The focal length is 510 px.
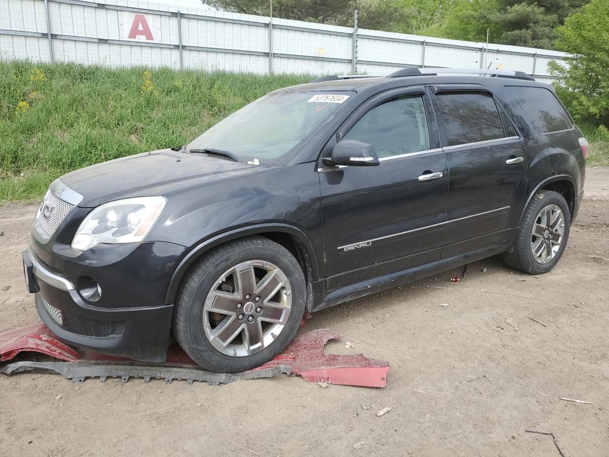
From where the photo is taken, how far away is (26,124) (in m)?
9.52

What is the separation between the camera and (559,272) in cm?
486

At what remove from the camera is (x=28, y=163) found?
29.2 feet

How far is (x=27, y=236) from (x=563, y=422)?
5.65 metres

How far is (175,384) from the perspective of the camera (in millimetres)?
2914

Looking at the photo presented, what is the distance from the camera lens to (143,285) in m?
2.63

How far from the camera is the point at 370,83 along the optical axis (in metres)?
3.67

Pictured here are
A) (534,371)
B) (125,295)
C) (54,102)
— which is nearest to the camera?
(125,295)

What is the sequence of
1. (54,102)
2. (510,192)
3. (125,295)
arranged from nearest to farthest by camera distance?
1. (125,295)
2. (510,192)
3. (54,102)

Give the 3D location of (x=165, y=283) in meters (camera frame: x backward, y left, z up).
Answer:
(-2.65, 0.72, -0.29)

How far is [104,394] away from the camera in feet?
9.23

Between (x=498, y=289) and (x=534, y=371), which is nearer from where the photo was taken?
(x=534, y=371)

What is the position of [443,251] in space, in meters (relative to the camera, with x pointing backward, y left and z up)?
(-3.93, -1.07, -0.18)

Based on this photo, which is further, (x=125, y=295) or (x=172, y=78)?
(x=172, y=78)

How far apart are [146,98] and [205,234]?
9779 mm

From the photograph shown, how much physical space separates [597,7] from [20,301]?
1565 cm

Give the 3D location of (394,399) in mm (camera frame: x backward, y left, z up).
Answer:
(-2809, -496, -938)

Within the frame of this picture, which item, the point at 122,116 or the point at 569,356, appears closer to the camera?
the point at 569,356

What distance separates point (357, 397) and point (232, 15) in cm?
1388

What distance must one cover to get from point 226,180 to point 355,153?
0.79m

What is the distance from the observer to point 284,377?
3008 mm

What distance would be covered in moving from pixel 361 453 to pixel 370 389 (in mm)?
560

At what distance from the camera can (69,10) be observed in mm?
12273
